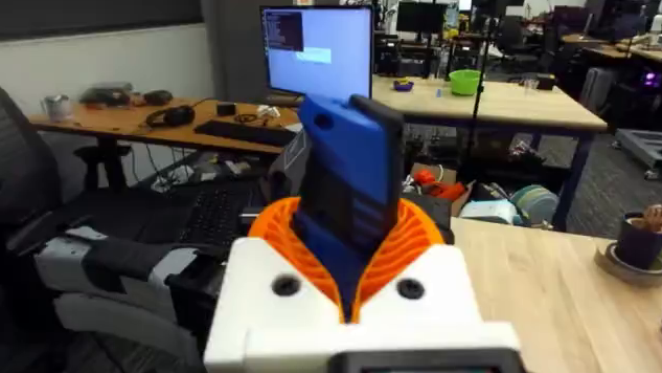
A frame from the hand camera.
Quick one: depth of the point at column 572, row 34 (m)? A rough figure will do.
Looks like 5.42 m.
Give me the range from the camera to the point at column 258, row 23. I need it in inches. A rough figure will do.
It's about 112 in away.
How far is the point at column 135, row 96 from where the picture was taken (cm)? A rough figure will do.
About 206 cm from the camera.
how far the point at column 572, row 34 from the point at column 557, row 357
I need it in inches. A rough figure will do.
My estimate is 248 in.
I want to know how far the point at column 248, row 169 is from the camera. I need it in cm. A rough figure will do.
Estimated at 294 cm.
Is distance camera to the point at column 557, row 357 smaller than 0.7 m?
yes
